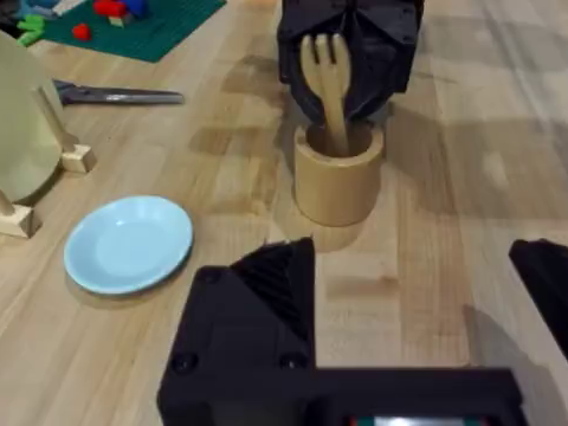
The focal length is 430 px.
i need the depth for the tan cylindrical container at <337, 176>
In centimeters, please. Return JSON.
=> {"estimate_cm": 26.7}
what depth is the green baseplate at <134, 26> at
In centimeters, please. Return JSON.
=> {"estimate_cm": 50.2}
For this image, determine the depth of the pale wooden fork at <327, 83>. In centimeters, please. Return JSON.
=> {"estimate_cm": 24.4}
